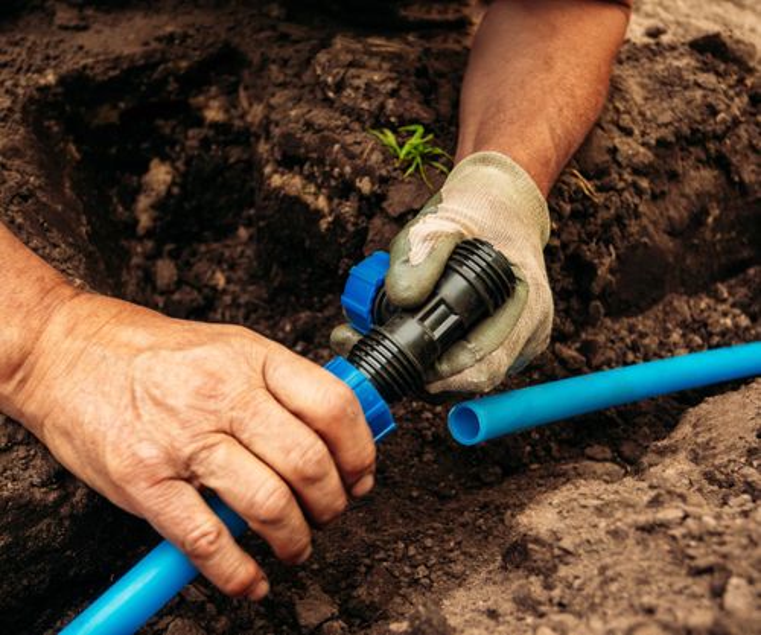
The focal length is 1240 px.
Could you work out the distance between the green sprout at x=413, y=149 and the work glove at x=510, y=232 (centimeters)? 14.3
Can you estimate how wide the work glove at x=510, y=232 actually is (centimeters)? 9.0
how wide the black pipe fitting at x=433, y=320 is (centimeters)? 4.8
What is the longest measurement of the blue fitting nut at x=364, y=396 (centimeters)? 4.8
Which of these is closer to the viewer: the green sprout at x=413, y=149 or the blue fitting nut at x=364, y=396? blue fitting nut
Quick question, how long is the green sprout at x=413, y=149 (centimeters)? 6.1
